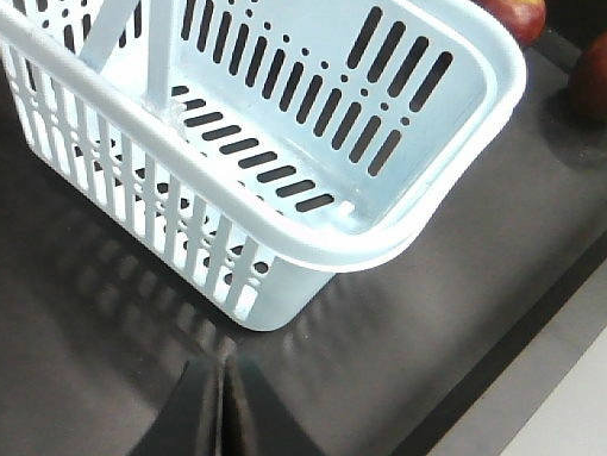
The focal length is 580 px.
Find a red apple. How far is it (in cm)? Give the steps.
Location: (594, 77)
Opposite edges: (592, 43), (592, 118)
Apparent size = 118 - 43 = 75 px
Actual size ~ 6.2 cm
Distance = focal length * actual size / apparent size = 580 * 6.2 / 75 = 47.9 cm
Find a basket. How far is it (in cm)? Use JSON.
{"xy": [276, 137], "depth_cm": 44.5}
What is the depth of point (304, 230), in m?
0.233
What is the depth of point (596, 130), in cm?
51.6
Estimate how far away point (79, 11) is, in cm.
37.5
